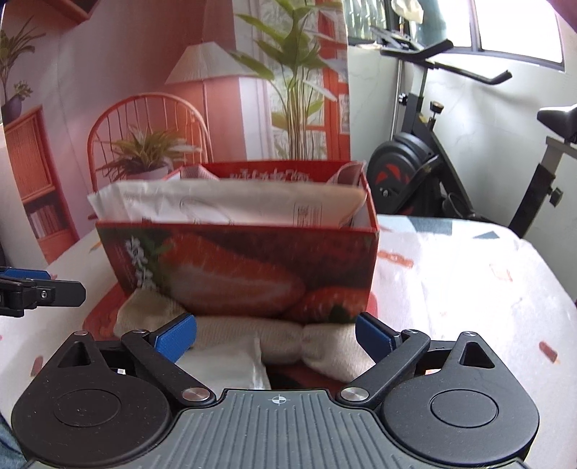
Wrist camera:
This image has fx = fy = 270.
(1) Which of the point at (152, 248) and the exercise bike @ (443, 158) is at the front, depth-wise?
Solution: point at (152, 248)
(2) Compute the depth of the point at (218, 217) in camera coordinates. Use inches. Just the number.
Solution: 9.5
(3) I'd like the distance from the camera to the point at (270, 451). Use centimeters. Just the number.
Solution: 4.0
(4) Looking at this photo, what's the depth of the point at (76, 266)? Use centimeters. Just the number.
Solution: 43.1
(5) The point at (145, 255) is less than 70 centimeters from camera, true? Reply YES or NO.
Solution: YES
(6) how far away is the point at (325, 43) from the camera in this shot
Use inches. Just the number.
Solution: 27.1
